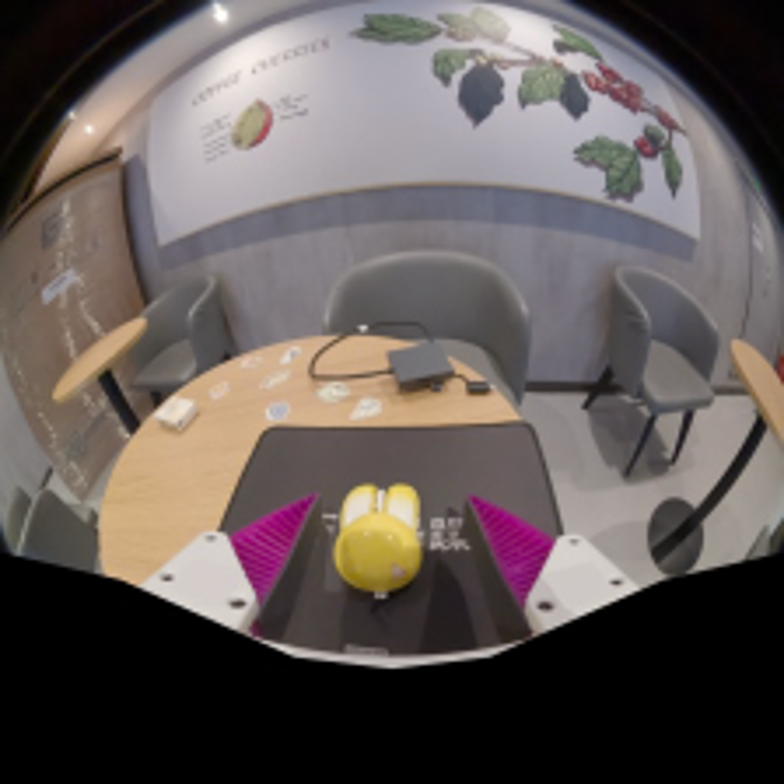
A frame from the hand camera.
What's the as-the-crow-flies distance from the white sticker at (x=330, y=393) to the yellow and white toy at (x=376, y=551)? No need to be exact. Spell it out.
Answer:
ten inches
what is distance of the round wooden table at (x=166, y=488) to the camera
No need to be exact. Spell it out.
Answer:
eleven inches
